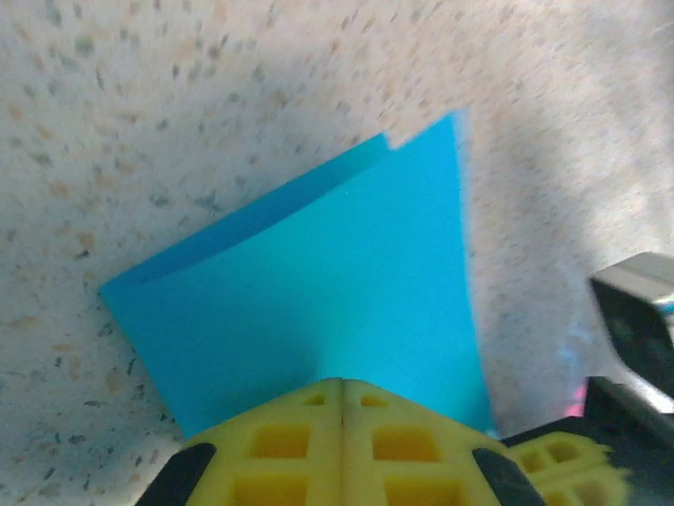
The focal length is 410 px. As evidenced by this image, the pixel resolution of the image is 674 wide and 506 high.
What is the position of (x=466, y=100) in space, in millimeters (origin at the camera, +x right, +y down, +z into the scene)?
(53, -62, 167)

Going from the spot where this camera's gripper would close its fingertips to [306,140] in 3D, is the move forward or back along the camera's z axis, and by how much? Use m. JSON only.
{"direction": "forward", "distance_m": 0.028}

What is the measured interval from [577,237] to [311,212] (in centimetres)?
18.4

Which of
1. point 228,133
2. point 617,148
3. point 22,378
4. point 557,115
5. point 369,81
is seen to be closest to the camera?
point 22,378

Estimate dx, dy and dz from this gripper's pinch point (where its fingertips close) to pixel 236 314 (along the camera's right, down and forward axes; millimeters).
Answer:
(-26, -19, 10)

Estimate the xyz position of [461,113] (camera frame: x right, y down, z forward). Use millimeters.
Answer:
(51, -56, 166)

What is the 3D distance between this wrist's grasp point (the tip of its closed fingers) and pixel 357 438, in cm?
2.8

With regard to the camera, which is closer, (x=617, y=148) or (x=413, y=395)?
(x=413, y=395)

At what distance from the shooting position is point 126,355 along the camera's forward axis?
0.092 metres

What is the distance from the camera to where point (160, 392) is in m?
0.096

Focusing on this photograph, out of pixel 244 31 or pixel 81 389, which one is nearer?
pixel 81 389

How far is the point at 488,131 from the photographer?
0.177 metres

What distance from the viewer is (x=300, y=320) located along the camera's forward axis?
0.114 metres

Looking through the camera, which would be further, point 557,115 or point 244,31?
point 557,115

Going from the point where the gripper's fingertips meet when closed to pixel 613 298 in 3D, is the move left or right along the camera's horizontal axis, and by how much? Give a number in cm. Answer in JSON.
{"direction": "right", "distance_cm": 9.4}

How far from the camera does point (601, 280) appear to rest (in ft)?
0.465

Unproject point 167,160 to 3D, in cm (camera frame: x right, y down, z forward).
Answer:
(-4.0, -2.2, 9.7)

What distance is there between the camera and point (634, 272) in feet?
0.454

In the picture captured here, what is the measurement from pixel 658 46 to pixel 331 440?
1.320 feet

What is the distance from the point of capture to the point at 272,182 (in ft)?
0.374

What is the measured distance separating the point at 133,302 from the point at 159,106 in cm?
4.6

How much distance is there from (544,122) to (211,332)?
0.637ft

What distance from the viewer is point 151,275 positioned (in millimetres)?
94

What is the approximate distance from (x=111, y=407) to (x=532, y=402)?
7.34 inches

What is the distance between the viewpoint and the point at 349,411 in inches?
2.92

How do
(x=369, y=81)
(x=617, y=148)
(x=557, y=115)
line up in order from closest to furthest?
1. (x=369, y=81)
2. (x=557, y=115)
3. (x=617, y=148)

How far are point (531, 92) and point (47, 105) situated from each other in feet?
0.655
